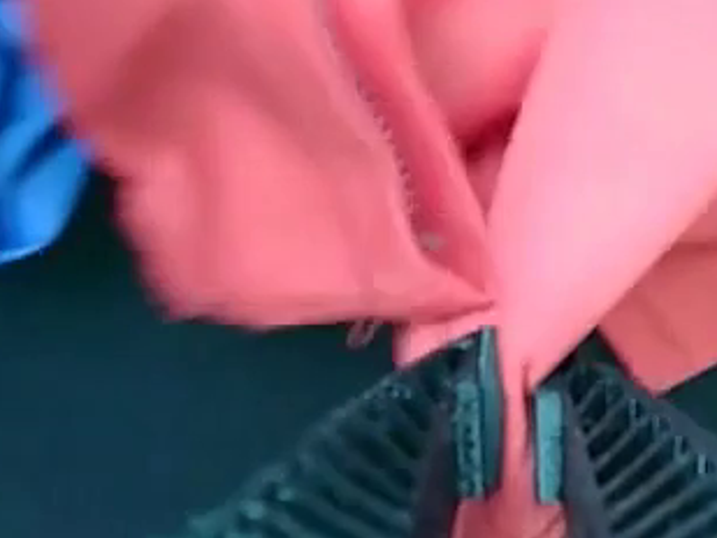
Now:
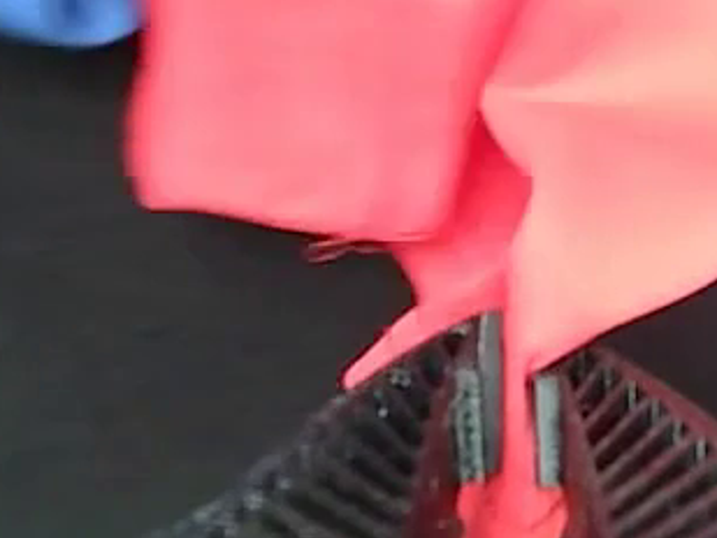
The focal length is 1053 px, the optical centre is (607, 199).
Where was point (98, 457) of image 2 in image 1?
out of view
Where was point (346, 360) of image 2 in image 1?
hidden
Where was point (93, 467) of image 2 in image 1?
out of view
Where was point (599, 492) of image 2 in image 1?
on the gripper
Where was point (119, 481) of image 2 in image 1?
out of view
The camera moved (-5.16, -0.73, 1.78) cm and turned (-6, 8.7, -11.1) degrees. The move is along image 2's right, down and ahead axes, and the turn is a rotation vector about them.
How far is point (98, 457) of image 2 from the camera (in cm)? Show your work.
Same point in image 1: out of view, so can't triangulate
Depth ≈ 23.8 cm
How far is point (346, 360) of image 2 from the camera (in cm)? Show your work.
Same point in image 1: hidden, so can't triangulate
Depth ≈ 22.5 cm
